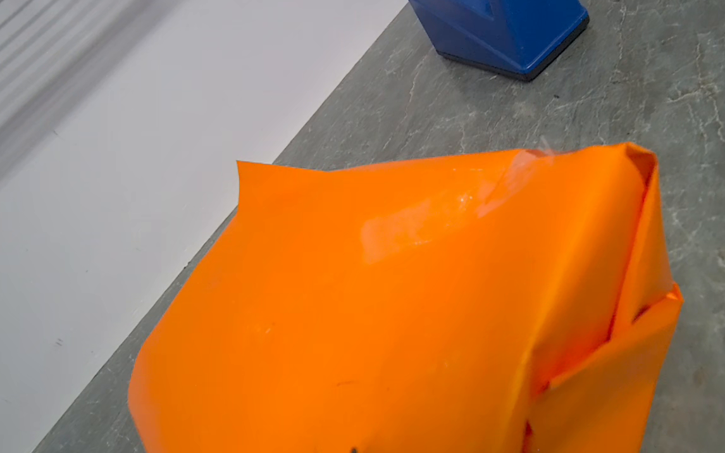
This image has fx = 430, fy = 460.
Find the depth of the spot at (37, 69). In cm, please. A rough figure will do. 46 cm
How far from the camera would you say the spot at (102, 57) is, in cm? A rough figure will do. 48 cm
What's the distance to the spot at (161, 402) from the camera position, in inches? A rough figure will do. 7 in
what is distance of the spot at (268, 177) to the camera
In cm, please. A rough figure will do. 24 cm
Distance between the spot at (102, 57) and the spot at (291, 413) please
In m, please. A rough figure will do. 0.47 m
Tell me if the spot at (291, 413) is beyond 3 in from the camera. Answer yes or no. yes
